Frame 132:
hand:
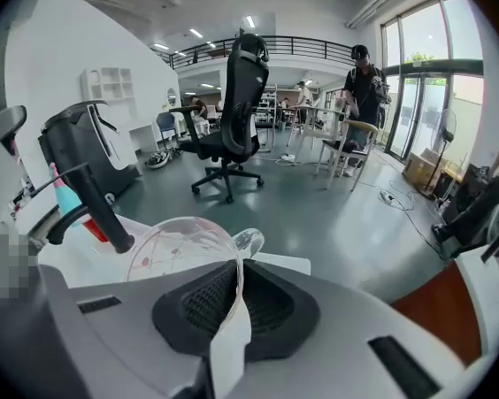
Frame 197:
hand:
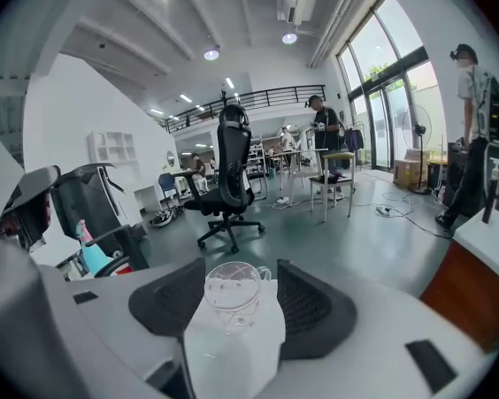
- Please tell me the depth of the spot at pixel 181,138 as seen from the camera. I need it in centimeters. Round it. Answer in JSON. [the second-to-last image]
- {"answer_cm": 302}
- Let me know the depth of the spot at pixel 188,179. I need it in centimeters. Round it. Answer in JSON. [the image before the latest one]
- {"answer_cm": 138}
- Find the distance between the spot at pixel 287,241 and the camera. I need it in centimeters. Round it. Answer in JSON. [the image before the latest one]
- {"answer_cm": 82}
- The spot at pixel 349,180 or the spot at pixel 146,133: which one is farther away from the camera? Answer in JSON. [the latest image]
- {"answer": "spot at pixel 146,133"}
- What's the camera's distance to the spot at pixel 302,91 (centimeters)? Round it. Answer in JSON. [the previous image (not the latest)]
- {"answer_cm": 331}
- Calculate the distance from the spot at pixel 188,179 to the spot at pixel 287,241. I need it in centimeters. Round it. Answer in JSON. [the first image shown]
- {"answer_cm": 117}
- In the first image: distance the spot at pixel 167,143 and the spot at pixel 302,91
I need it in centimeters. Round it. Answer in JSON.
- {"answer_cm": 429}
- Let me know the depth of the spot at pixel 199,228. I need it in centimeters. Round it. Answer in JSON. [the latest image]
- {"answer_cm": 161}
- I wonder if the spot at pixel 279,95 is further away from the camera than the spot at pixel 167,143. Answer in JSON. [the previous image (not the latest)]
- {"answer": true}
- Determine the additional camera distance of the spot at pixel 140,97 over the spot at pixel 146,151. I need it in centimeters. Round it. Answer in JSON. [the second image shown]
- {"answer_cm": 177}
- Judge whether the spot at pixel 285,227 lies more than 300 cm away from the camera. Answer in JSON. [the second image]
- {"answer": false}
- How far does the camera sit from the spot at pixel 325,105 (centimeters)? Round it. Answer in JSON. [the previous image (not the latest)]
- {"answer_cm": 517}
